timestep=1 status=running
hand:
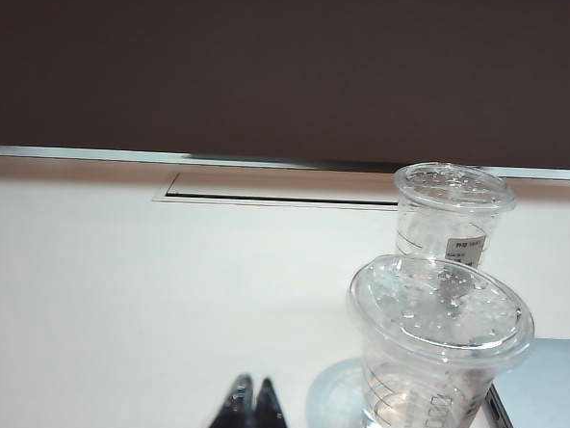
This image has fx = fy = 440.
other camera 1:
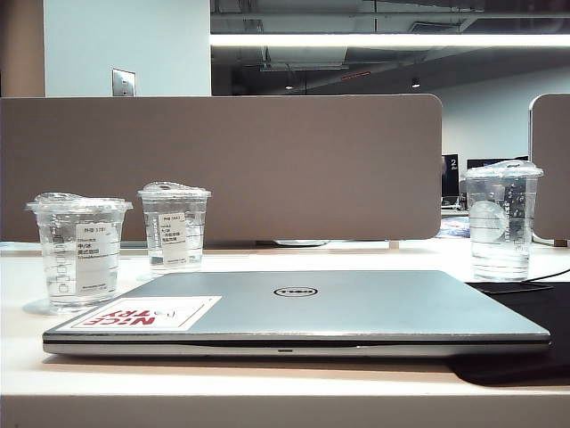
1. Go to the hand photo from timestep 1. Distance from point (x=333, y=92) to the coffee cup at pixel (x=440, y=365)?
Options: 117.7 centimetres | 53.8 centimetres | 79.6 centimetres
53.8 centimetres
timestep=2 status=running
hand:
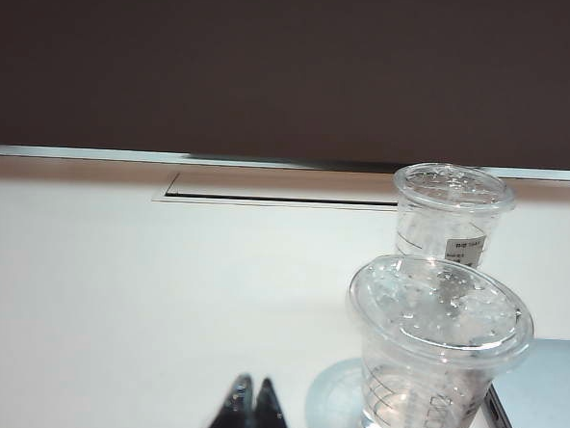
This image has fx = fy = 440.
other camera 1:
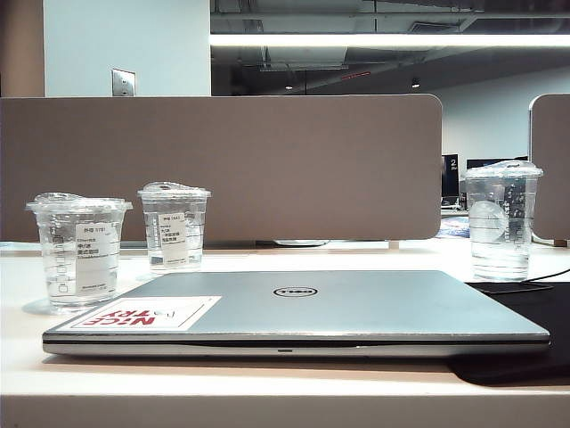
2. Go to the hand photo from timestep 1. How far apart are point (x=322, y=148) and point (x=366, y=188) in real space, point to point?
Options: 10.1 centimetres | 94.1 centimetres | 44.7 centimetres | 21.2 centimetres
10.1 centimetres
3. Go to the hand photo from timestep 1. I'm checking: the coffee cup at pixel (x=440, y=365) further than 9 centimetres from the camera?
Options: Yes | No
Yes
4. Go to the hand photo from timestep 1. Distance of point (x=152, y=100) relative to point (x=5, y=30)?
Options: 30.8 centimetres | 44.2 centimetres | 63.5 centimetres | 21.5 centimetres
21.5 centimetres
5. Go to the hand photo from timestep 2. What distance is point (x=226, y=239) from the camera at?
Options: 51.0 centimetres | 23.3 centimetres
51.0 centimetres
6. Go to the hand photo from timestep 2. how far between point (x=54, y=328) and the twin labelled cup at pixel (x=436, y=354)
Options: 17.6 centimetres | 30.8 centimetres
30.8 centimetres
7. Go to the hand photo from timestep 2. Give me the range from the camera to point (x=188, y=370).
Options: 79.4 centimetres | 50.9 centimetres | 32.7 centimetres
32.7 centimetres
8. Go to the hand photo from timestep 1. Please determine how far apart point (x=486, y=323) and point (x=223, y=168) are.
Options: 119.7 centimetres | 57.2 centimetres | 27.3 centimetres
57.2 centimetres
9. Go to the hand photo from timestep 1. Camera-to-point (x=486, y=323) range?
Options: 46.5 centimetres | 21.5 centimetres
21.5 centimetres
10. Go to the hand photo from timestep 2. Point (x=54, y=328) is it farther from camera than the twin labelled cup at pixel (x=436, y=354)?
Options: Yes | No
Yes
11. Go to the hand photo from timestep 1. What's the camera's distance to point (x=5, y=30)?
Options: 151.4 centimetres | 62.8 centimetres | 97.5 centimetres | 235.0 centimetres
62.8 centimetres
